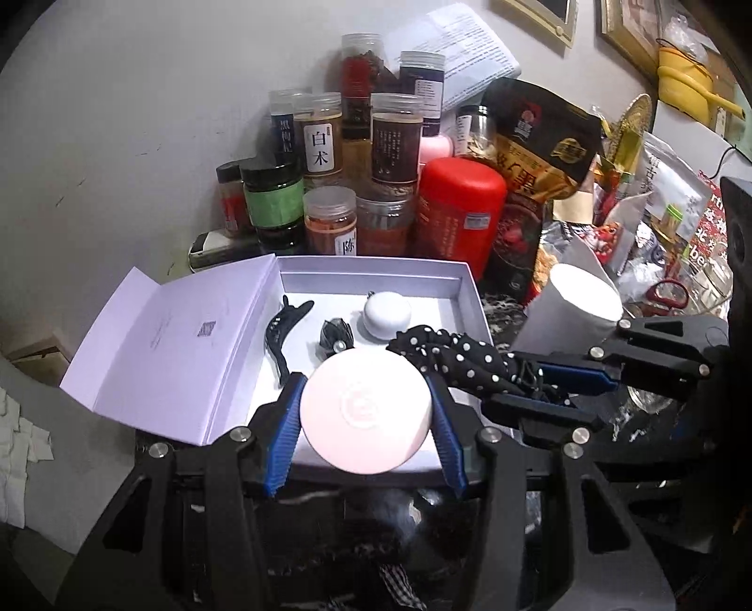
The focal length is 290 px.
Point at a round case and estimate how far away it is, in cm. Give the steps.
Pixel: (388, 314)
Edge pixels: (362, 316), (411, 316)
Apparent size = 411 − 362 = 49 px
Actual size ≈ 5.0 cm
Distance = focal length × actual size / apparent size = 290 × 5.0 / 49 = 29.6 cm
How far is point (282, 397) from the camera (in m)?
0.098
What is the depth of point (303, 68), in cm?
30.7
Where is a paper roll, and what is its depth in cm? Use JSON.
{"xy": [574, 310], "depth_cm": 17.2}
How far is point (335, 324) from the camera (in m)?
0.272
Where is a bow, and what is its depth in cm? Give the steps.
Pixel: (336, 334)
Edge pixels: (320, 339), (351, 331)
Apparent size = √((351 − 320)² + (339 − 331)²) = 32 px
Actual size ≈ 3.1 cm
Distance = focal length × actual size / apparent size = 290 × 3.1 / 32 = 28.1 cm
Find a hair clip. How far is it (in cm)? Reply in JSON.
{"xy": [282, 336], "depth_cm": 29.3}
